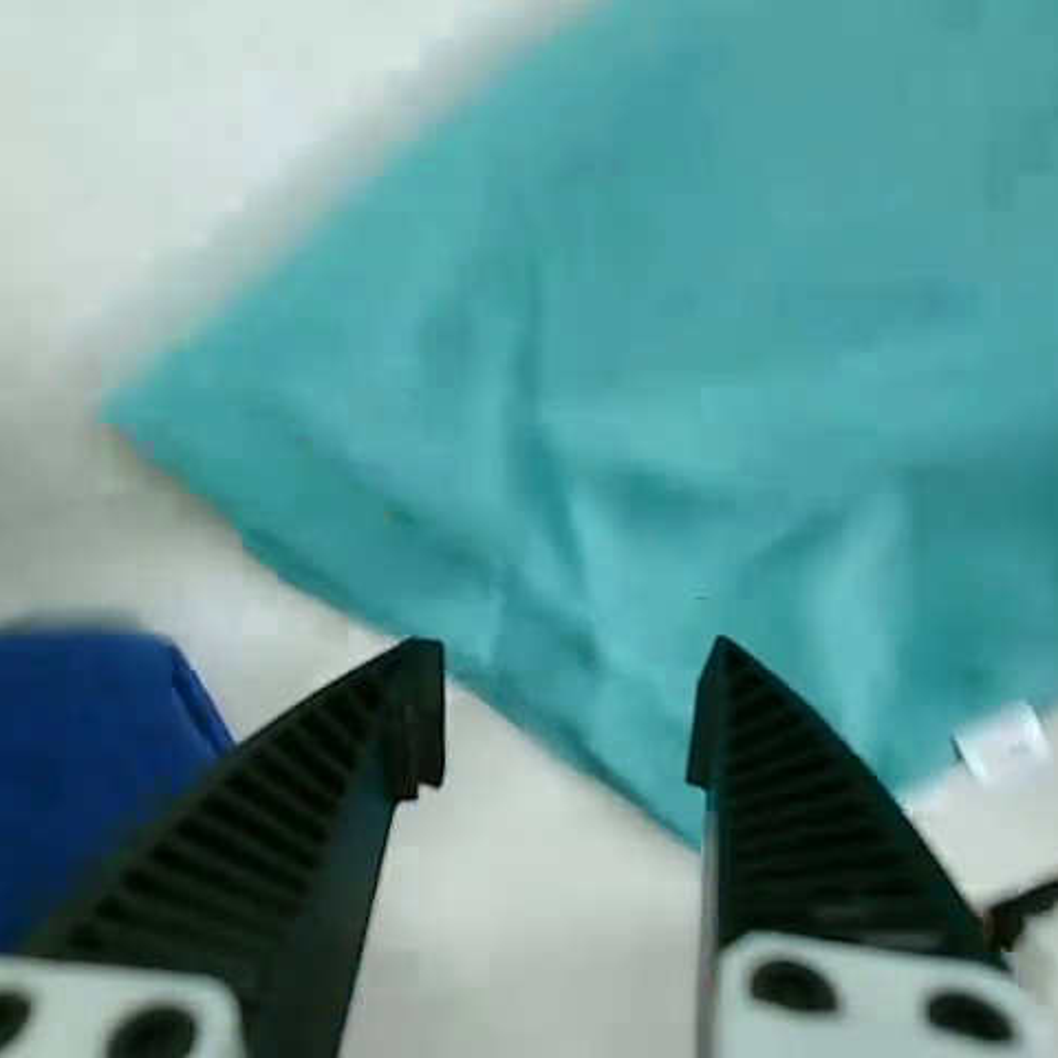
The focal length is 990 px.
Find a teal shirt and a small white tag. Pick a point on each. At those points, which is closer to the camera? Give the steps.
Teal shirt: pixel (776, 397), depth ≈ 14.1 cm
Small white tag: pixel (1001, 748), depth ≈ 19.6 cm
Compare the depths: 14.1 < 19.6
Answer: teal shirt
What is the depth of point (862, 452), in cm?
14.9
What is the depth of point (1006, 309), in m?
0.141
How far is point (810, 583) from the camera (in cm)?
16.4
